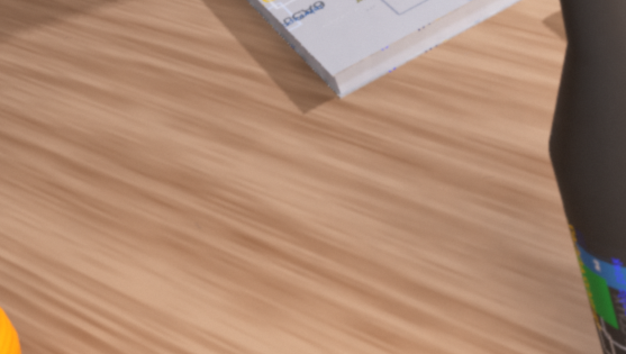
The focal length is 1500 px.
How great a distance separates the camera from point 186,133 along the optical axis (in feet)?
2.61

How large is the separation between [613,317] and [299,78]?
1.109 ft

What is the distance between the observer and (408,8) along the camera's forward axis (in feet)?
2.60

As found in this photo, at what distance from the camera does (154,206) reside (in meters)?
0.76

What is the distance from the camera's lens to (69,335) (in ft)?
2.30

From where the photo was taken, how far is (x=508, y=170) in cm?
69.3

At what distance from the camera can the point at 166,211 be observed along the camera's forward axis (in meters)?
0.75

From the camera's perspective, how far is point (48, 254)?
751mm

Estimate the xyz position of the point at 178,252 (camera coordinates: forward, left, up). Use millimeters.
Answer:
(721, 65, -36)

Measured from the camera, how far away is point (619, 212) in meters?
0.46

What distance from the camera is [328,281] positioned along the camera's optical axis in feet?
2.21

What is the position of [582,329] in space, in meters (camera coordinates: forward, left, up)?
(0.605, -0.109, -0.062)

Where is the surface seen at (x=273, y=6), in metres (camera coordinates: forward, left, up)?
(0.835, 0.022, 0.095)
